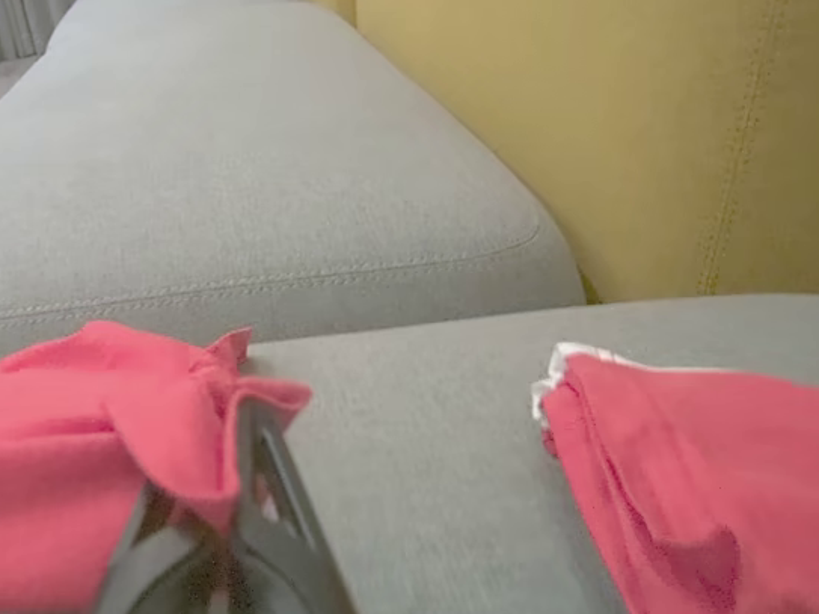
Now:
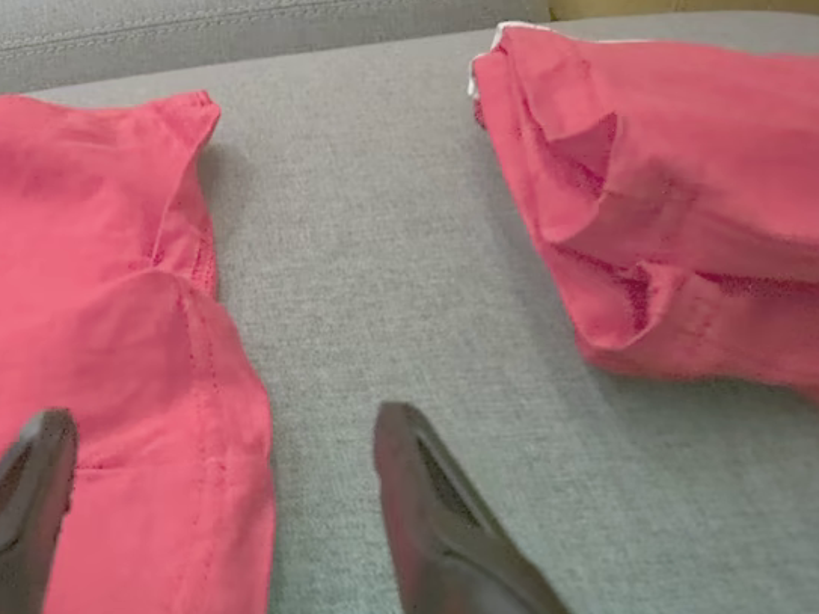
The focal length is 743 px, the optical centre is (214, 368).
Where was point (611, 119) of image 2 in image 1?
[728, 537]
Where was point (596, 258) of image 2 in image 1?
out of view
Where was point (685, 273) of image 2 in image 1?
out of view
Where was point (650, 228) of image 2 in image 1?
out of view
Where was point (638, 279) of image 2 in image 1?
out of view
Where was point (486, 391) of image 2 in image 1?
out of view
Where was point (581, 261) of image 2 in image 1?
out of view
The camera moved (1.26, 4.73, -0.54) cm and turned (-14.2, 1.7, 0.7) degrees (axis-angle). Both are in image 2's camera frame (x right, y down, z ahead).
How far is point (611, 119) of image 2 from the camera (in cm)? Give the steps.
Same point in image 1: (728, 537)
Lens distortion: small
With the camera's turn undone = (728, 537) rotated by (14.2, -1.7, -0.7) degrees = (685, 343)
Parallax in y = 343 - 119 = 224 px
Pixels from centre = 343 - 368 = -25 px
Depth = (focal length * move down - pixels from centre * move ahead) / parallax = (743 * 4.73 - (-25) * (-0.54)) / 224 = (3514.39 - 13.5) / 224 = 3500.89 / 224 = 15.6 cm
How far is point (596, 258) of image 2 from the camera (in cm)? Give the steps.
Same point in image 1: out of view, so can't triangulate
Depth by eye: about 15.9 cm
